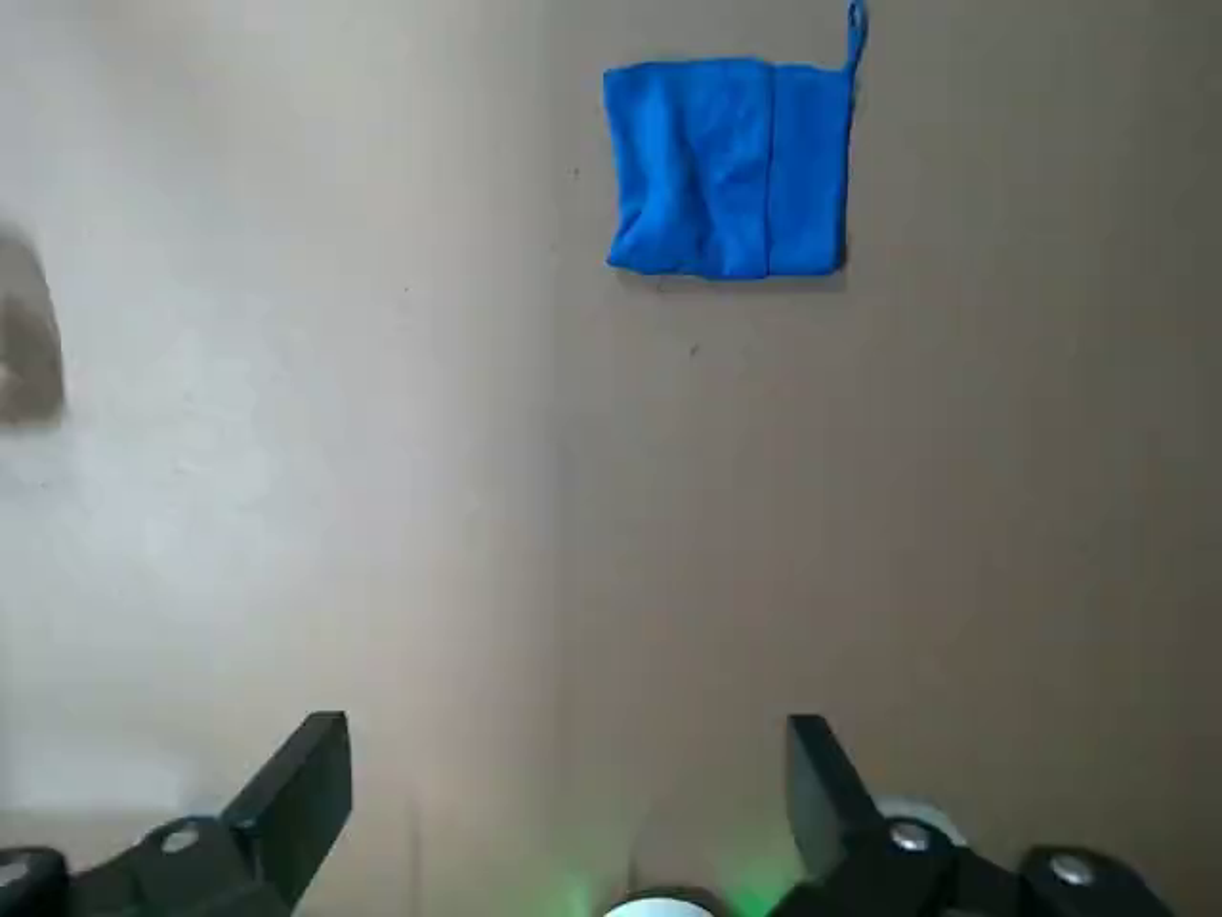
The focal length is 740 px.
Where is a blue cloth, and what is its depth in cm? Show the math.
Location: (732, 148)
Edge pixels: (613, 143), (847, 138)
Size in the image = √((847 − 613)² + (143 − 138)²) = 234 px
Actual size ≈ 16.8 cm
Depth = focal length × actual size ÷ size in the image = 740 × 16.8 ÷ 234 = 53.1 cm
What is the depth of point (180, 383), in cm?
58.5
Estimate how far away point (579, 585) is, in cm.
61.9
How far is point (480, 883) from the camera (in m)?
0.69
